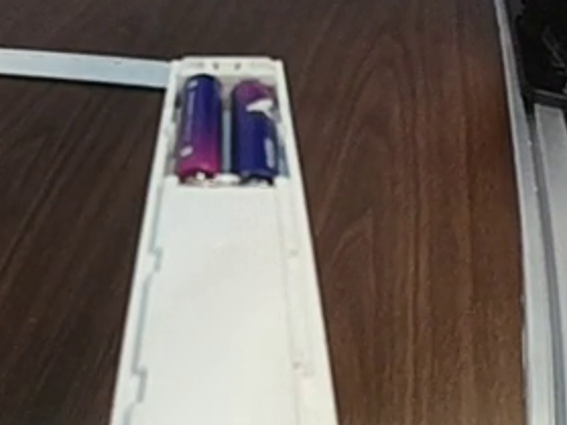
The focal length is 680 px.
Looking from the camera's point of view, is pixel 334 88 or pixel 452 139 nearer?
pixel 452 139

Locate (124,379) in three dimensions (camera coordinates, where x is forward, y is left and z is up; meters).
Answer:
(0.088, 0.021, -0.023)

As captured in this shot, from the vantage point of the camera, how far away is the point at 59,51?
441 mm

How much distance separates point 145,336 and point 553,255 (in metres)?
0.300

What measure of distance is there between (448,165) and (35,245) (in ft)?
0.767

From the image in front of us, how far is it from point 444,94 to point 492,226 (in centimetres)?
12.8

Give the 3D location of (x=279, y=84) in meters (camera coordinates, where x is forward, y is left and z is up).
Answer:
(0.166, 0.001, 0.031)

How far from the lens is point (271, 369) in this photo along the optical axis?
9.1cm

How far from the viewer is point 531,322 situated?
0.312 metres

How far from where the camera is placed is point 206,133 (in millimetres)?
144

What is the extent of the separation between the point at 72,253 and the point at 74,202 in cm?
3.6

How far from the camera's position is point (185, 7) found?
0.511 metres

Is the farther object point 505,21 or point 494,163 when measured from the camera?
point 505,21

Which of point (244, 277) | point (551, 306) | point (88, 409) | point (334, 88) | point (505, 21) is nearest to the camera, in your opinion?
point (244, 277)

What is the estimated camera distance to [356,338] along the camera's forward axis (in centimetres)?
29.7

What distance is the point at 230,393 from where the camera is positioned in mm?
87

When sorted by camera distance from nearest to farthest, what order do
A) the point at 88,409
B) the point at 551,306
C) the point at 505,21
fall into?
the point at 88,409 < the point at 551,306 < the point at 505,21

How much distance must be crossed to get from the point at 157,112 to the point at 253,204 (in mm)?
294

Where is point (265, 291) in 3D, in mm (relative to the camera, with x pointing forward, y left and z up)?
(105, 3, -12)

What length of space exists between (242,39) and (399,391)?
29.2cm

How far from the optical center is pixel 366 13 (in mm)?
532

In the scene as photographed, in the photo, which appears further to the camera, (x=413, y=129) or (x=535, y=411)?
(x=413, y=129)

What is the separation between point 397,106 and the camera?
1.426ft
